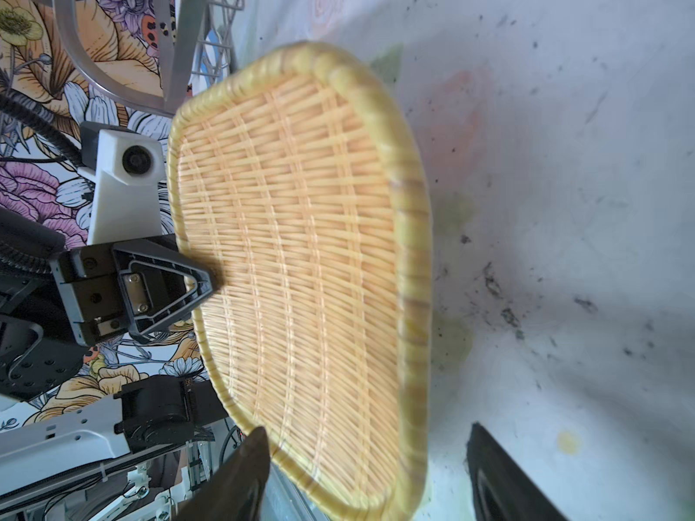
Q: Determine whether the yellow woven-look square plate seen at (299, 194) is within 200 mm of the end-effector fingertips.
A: Yep
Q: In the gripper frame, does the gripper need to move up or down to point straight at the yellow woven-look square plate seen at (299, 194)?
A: Up
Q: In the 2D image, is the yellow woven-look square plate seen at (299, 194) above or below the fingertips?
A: Above
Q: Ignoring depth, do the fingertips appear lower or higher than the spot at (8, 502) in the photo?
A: Higher
